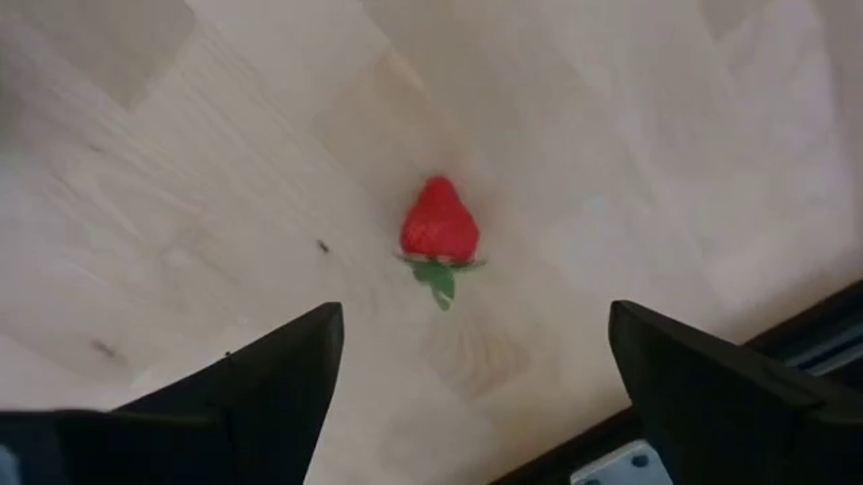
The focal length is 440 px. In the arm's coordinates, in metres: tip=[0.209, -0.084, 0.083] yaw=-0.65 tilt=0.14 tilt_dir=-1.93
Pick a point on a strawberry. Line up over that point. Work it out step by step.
Strawberry: at (438, 227)
Going straight down, the gripper lands at: (452, 200)
Error right in the picture ≈ -0.007 m
Error up in the picture ≈ -0.006 m
Picture right, in the arm's axes = (cos(yaw), sin(yaw)) = (cos(-0.65), sin(-0.65)) = (0.796, -0.605)
Picture up, in the arm's axes = (-sin(yaw), cos(yaw)) = (0.605, 0.796)
Move = error right × picture right + error up × picture up = -0.007 × (0.796, -0.605) + (-0.006) × (0.605, 0.796) = (-0.009, -0.001) m
Target = tip + move = (0.209, -0.084) + (-0.009, -0.001) = (0.200, -0.085) m
Distance to move = √((-0.009)² + (-0.001)²) = 0.009 m
Lined up before moving (within 0.02 m)? 0.009 < 0.02, so yes
